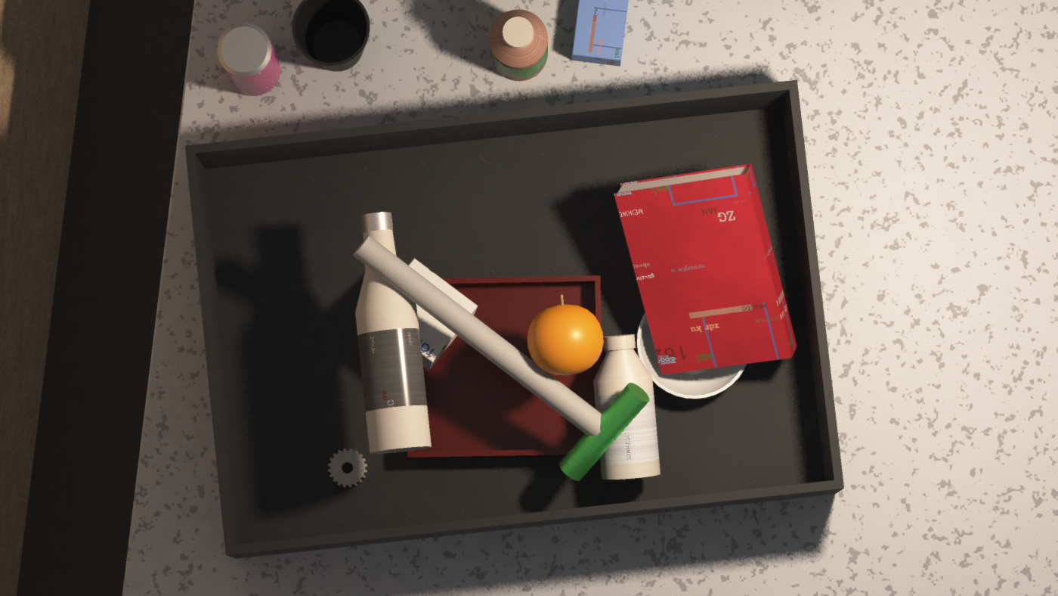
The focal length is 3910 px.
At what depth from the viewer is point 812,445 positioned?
3895mm

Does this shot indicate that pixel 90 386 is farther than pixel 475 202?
Yes

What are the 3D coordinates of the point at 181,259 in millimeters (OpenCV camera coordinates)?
(-348, -38, 3920)

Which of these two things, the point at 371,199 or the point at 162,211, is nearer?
the point at 371,199

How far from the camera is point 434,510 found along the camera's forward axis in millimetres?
3891

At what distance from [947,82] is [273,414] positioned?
0.753 meters

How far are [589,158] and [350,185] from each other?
0.242 m

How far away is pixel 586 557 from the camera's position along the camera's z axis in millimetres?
3889

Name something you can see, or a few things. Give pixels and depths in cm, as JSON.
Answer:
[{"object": "hammer", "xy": [513, 362], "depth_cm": 378.7}, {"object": "can", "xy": [249, 59], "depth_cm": 380.4}]

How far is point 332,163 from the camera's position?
3.926 metres

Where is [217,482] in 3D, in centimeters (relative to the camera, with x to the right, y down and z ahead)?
(-31.1, 18.3, 389.9)

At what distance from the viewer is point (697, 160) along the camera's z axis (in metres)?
3.923

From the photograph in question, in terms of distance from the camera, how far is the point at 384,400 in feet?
12.364

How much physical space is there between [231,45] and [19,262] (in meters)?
0.601

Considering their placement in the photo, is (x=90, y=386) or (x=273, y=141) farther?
(x=90, y=386)

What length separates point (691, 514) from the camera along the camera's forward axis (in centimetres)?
389.2

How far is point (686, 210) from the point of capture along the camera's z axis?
3792 millimetres

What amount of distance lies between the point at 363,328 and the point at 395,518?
0.718 feet
